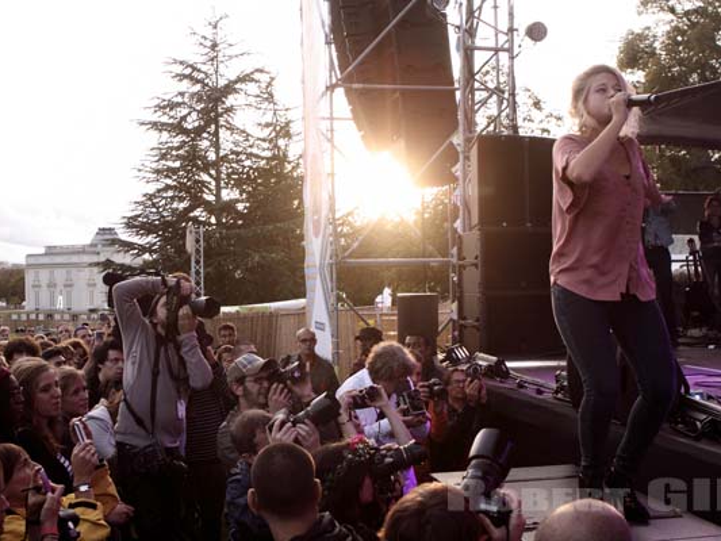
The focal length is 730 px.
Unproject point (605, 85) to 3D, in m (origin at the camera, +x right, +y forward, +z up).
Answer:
(0.86, 2.55, 0.65)

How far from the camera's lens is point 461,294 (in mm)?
7277

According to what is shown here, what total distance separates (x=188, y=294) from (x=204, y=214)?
23.7 metres

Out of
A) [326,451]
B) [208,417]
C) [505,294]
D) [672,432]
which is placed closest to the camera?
[326,451]

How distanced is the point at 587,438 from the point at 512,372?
276 centimetres

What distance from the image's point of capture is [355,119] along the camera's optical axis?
8922 millimetres

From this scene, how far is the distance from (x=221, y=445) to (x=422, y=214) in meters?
7.10

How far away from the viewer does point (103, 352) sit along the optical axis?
4937 millimetres

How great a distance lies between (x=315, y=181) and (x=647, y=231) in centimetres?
335

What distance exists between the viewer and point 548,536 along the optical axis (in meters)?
1.52

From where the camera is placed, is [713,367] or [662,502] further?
[713,367]

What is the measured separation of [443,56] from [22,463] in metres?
6.60

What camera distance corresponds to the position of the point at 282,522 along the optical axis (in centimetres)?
205

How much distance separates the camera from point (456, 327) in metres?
7.46

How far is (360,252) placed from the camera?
2166 centimetres

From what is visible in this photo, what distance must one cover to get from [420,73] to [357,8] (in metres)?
1.11

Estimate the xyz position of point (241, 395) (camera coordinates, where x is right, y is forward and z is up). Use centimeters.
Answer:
(-69, 421, -73)

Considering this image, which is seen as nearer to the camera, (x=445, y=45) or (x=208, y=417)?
(x=208, y=417)

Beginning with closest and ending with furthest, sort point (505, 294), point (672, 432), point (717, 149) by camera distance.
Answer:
point (672, 432)
point (505, 294)
point (717, 149)

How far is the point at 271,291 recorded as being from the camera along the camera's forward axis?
2652 centimetres

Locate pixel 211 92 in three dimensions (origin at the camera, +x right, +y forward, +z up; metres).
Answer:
(-5.55, 26.99, 6.63)

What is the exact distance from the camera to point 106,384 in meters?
4.84

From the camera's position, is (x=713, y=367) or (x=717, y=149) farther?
(x=717, y=149)
